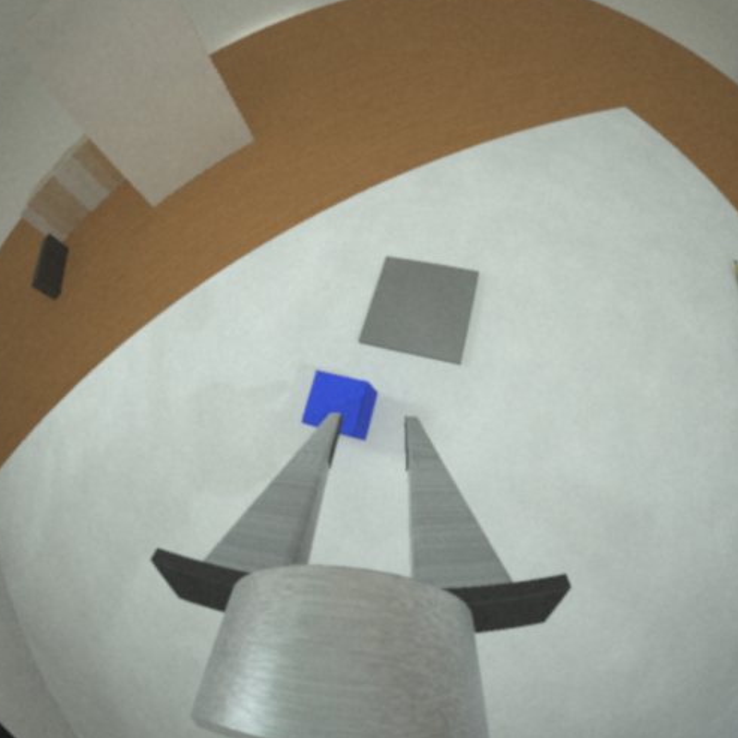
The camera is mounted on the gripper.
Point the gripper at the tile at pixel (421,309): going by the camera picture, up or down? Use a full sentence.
Aiming the end effector at the tile at pixel (421,309) requires, in the camera image, a move up.
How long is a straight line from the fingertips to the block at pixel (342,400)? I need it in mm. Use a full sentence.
The block at pixel (342,400) is located 59 mm from the end effector's fingertips.
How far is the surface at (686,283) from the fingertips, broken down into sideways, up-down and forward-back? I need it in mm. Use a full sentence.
For the jaws to reach the surface at (686,283), they need to travel 318 mm right, 71 mm up and 116 mm forward.
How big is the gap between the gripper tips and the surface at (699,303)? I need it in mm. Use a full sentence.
From the end effector fingertips to the surface at (699,303) it is 348 mm.
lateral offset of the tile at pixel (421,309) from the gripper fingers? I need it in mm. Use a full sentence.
The off-center distance of the tile at pixel (421,309) from the gripper centerline is 33 mm right.
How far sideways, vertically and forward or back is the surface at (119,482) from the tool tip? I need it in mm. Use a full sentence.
The gripper-frame move from the fingertips to the surface at (119,482) is 302 mm left, 139 mm down and 48 mm forward.
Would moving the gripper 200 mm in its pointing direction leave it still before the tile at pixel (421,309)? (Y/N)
N
